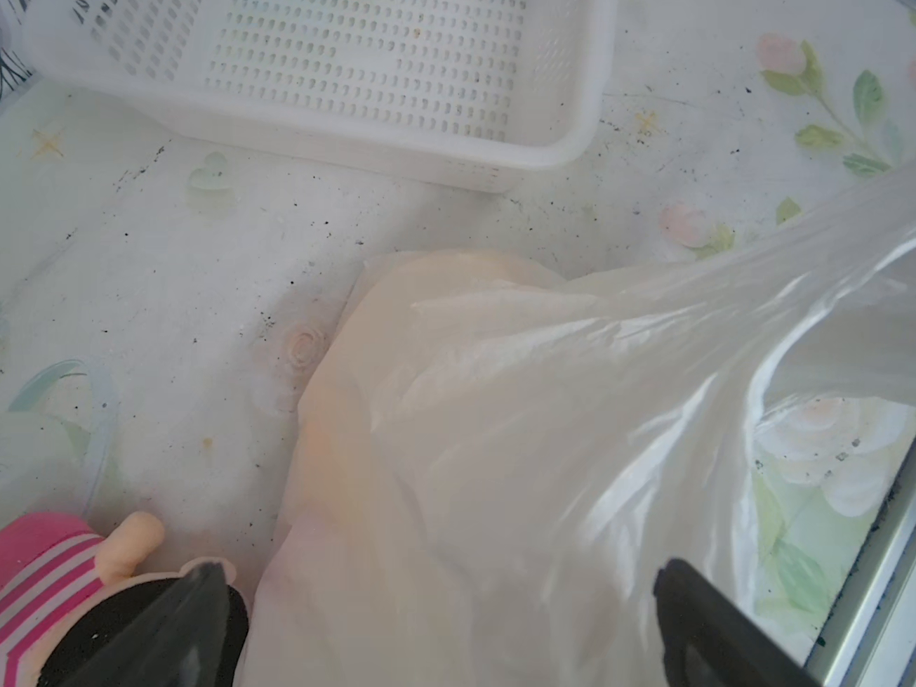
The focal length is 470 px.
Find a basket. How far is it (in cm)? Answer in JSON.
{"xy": [406, 46], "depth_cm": 40.3}
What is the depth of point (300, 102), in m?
0.39
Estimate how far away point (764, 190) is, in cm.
38.5
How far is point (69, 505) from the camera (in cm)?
31.9
